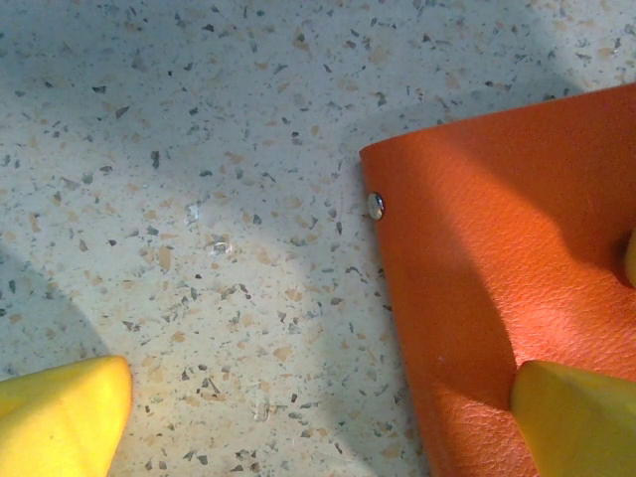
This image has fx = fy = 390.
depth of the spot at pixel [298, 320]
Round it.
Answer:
10 cm
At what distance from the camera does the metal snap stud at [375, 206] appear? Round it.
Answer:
9 cm
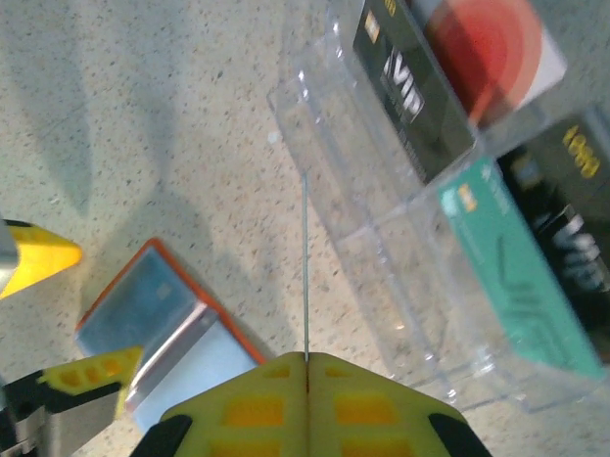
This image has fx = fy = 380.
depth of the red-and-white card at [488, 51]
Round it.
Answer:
14 cm
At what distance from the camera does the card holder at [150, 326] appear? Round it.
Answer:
26 cm
